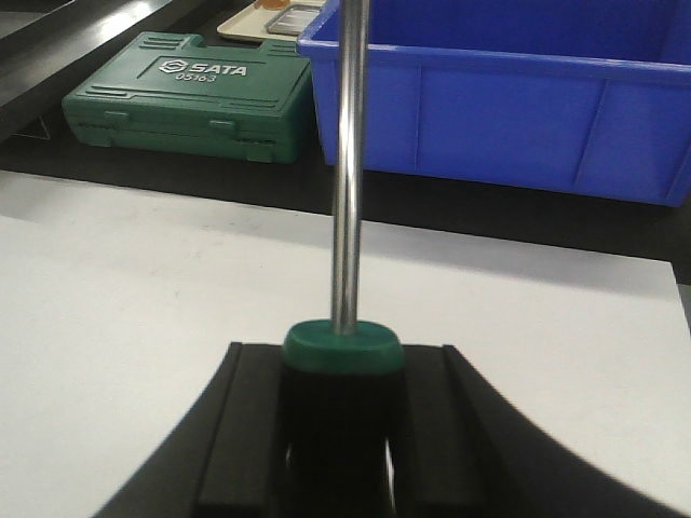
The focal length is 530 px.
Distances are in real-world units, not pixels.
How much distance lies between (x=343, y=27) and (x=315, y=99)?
0.570 metres

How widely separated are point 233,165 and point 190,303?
227mm

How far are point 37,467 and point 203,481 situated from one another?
0.486 metres

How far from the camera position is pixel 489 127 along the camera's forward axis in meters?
0.622

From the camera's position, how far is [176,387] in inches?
20.41

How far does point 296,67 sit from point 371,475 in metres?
0.751

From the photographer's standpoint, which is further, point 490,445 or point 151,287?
point 151,287

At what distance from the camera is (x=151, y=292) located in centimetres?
61.5

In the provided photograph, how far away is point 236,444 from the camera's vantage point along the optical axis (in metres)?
0.085

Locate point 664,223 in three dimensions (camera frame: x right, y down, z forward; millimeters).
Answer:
(369, -20, 626)

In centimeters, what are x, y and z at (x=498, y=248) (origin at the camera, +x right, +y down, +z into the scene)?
(18.4, 0.9, 64.9)

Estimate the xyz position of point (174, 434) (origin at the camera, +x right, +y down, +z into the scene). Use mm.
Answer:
(-27, 30, 85)

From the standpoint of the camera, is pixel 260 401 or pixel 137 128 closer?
pixel 260 401

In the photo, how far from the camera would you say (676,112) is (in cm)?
55.6

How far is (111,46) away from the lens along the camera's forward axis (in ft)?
2.878

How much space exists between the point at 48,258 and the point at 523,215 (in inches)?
23.03

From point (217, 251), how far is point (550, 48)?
1.974 ft

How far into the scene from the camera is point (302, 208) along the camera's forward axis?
28.16 inches

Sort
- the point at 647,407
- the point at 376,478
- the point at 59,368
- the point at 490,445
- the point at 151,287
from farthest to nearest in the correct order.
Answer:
the point at 151,287, the point at 59,368, the point at 647,407, the point at 376,478, the point at 490,445

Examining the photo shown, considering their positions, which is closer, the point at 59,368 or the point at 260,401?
the point at 260,401

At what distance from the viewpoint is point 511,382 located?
509mm

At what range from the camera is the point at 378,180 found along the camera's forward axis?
2.309ft

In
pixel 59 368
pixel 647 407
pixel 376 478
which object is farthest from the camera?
pixel 59 368
